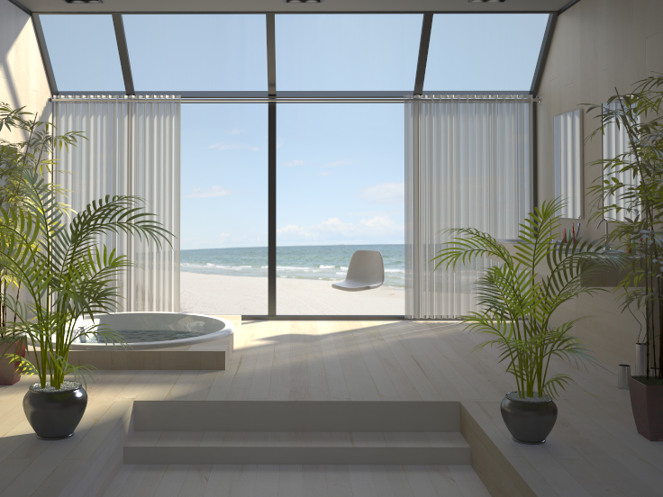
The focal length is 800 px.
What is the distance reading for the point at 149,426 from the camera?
14.9 feet

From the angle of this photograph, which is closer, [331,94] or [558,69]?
[558,69]

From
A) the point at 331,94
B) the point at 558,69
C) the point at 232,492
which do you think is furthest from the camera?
the point at 331,94

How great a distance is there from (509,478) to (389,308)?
46.8ft

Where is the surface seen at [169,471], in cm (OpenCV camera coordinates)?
(-83, 114, 418)

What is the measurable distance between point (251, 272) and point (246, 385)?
12873mm

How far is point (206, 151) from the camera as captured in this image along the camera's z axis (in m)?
17.4

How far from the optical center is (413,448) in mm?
4339

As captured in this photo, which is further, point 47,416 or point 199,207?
point 199,207

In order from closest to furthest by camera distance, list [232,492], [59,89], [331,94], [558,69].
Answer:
[232,492] → [558,69] → [331,94] → [59,89]

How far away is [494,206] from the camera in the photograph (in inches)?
295

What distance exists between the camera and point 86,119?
286 inches

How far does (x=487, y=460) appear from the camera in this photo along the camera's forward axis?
398cm

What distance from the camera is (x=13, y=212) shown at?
3.55 metres

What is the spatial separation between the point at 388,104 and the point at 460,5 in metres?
11.0

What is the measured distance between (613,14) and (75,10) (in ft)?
14.1

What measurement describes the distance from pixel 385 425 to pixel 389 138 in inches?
531

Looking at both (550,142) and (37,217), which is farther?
(550,142)

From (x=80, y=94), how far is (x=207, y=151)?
1007 cm

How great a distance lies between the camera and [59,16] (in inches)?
624

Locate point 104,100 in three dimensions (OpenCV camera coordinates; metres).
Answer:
(-2.11, -1.37, 7.21)

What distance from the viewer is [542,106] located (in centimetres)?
735

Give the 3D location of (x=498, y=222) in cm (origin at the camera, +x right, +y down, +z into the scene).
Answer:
(155, -24, 750)
